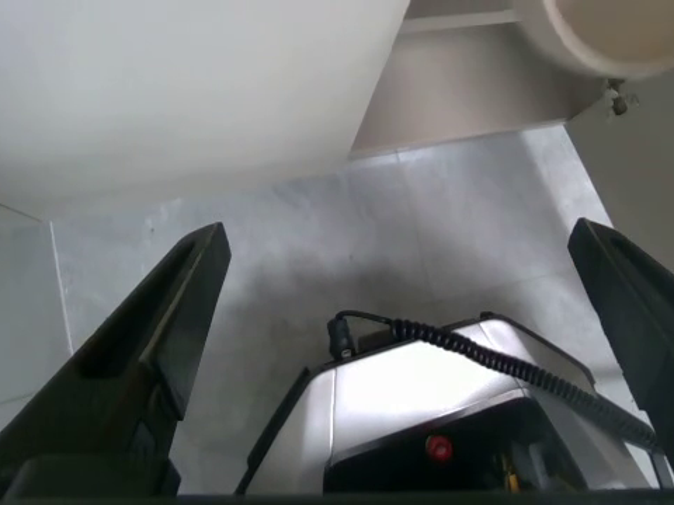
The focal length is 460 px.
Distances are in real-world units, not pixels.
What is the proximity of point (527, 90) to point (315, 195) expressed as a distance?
0.360 m

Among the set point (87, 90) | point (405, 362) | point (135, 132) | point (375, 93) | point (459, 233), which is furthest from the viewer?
point (459, 233)

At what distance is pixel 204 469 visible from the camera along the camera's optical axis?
2.207 feet

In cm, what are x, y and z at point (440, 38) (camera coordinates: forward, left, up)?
(65.4, -14.9, 30.8)

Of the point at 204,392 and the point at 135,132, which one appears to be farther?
the point at 204,392

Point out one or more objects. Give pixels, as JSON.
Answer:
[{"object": "bowl", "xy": [629, 28]}]

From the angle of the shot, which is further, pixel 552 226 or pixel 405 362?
pixel 552 226

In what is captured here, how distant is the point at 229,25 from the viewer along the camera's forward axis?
0.286m

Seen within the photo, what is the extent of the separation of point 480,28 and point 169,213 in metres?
0.541

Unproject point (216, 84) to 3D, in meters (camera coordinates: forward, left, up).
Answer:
(0.354, 0.090, 0.126)

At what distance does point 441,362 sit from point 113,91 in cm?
40.3

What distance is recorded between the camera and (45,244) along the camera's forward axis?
2.180 ft

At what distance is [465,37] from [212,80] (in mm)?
460

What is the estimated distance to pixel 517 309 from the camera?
2.523 feet

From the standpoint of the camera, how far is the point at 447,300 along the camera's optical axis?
29.74 inches

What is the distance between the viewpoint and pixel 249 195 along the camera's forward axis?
732 millimetres

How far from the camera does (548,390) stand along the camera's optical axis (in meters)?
0.509

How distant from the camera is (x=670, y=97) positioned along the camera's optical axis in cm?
52.0
